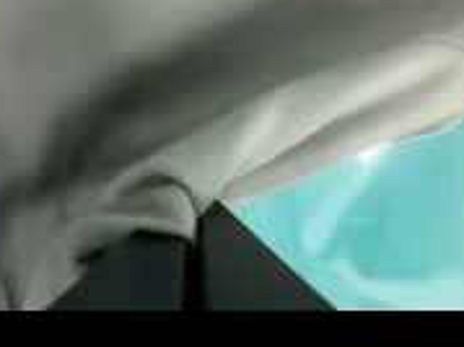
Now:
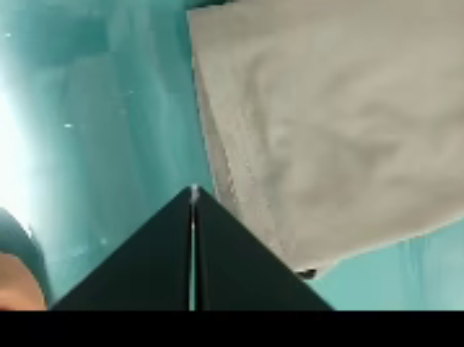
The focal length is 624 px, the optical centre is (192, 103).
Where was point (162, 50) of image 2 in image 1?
out of view
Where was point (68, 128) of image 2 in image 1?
out of view
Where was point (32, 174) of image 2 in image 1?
out of view
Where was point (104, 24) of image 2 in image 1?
out of view
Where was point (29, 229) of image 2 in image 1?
out of view
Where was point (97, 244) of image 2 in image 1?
out of view
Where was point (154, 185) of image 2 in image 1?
out of view
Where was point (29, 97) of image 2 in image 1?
out of view
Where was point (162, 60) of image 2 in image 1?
out of view
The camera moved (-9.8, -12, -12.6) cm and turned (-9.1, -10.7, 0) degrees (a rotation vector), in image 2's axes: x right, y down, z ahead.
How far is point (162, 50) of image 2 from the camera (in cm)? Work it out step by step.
In image 1: out of view, so can't triangulate
Depth by eye ~ 36.0 cm
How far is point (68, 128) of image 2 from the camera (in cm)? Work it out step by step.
In image 1: out of view, so can't triangulate
Depth by eye ~ 35.8 cm
